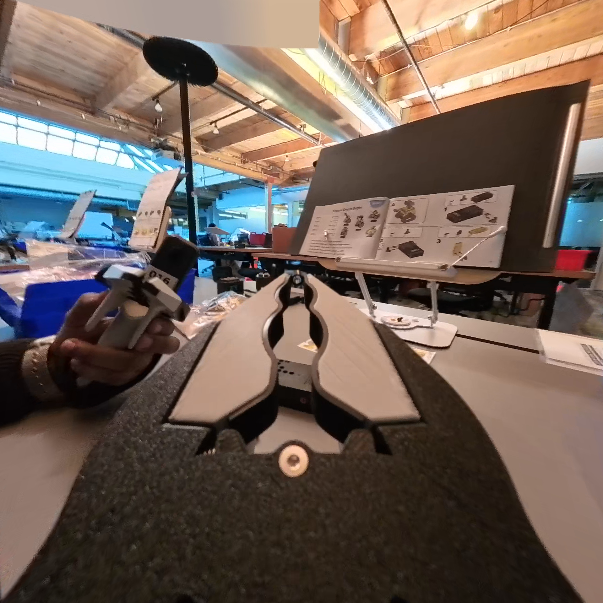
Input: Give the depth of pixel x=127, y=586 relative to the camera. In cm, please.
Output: 4 cm.
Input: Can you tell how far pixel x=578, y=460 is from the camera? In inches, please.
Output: 8 in.
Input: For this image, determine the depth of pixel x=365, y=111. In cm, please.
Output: 349 cm.
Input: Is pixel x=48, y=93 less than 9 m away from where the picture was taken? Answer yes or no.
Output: Yes.
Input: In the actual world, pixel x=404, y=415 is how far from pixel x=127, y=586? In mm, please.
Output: 61 mm.
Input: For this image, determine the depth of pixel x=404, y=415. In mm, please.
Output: 65 mm.
